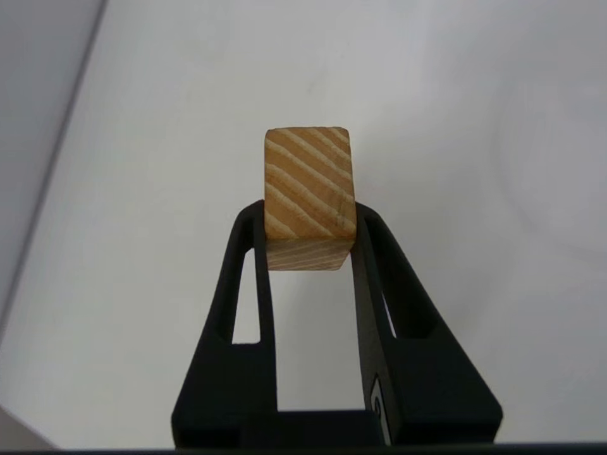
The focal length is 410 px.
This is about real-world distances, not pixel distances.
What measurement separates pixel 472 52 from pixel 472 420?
0.718 ft

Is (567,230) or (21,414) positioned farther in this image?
(21,414)

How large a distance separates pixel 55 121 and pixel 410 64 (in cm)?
23.9

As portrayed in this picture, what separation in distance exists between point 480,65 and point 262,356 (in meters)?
0.22

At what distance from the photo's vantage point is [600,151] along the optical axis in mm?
227

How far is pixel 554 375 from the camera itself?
0.25m

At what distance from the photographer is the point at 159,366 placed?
11.99 inches

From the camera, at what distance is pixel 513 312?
0.816 feet

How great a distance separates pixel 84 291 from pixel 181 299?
0.08 metres

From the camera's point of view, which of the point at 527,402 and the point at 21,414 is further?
the point at 21,414

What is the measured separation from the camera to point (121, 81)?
0.894 ft

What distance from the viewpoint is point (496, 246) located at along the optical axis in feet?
0.80

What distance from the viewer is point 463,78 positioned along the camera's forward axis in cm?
23.4

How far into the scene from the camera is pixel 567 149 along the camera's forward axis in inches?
9.04

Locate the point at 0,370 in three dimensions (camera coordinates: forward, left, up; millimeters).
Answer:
(338, 265, -126)

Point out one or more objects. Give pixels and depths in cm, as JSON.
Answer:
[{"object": "wooden block", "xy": [308, 197], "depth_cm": 11.4}]

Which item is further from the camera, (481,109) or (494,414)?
(481,109)

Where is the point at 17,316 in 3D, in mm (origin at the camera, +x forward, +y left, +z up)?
(325, 240, -75)
